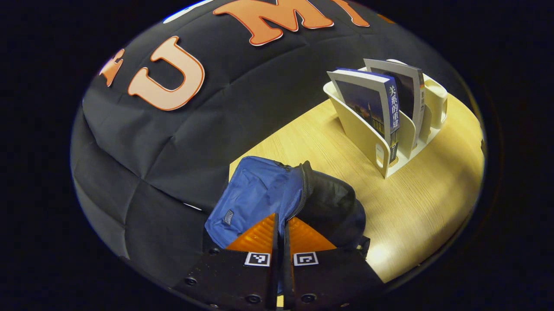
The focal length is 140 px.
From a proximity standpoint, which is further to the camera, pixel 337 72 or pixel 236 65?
pixel 236 65

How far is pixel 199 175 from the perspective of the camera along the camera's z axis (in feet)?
2.104

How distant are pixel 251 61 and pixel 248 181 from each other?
45.1 centimetres

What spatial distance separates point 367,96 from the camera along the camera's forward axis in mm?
182

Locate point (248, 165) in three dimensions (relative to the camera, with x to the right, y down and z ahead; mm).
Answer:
(-87, 25, 432)

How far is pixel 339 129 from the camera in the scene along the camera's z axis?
0.442 metres

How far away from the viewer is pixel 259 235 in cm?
9.4

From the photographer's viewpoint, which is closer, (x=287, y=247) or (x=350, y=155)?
(x=287, y=247)

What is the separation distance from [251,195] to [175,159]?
467 millimetres

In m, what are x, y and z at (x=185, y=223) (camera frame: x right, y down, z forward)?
(-0.440, 0.359, 0.500)

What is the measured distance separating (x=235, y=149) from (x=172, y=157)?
329 millimetres

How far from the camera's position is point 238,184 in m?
0.407

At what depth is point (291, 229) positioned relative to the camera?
0.104 m

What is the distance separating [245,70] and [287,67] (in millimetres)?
153

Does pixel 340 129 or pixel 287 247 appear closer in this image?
pixel 287 247

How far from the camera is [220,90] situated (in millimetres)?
417

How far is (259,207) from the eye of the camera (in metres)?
0.328
